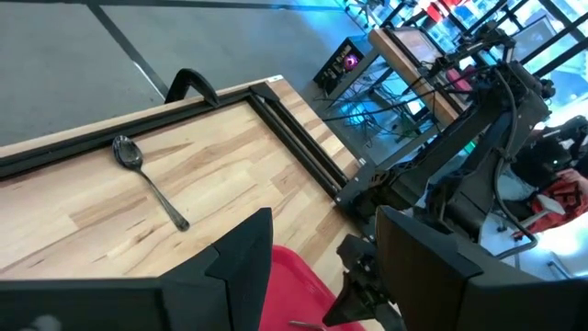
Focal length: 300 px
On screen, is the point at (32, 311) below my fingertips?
Yes.
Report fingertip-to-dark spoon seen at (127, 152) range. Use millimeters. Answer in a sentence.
The gap between the jaw tips and the dark spoon is about 426 mm.
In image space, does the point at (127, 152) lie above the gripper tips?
Yes.
